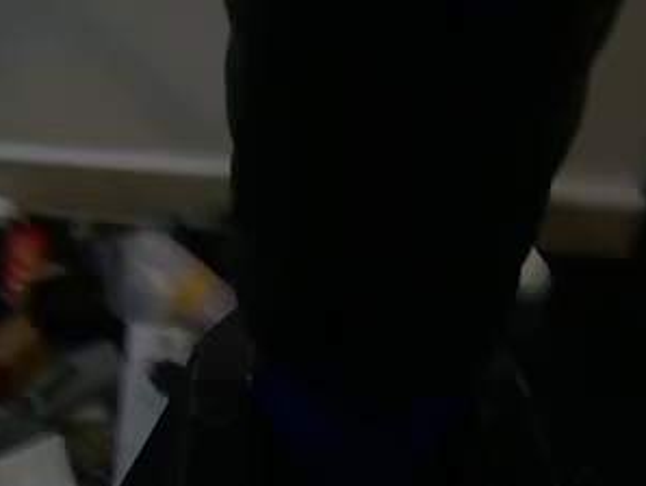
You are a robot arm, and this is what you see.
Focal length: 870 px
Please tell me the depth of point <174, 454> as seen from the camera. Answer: 7 cm
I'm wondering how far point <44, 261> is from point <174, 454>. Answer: 76 cm
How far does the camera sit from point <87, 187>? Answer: 80 cm
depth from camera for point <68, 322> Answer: 73 cm
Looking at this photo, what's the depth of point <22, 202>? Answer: 82 cm
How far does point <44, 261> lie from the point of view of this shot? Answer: 79 cm
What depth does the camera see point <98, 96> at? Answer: 72 cm
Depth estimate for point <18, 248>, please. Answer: 80 cm
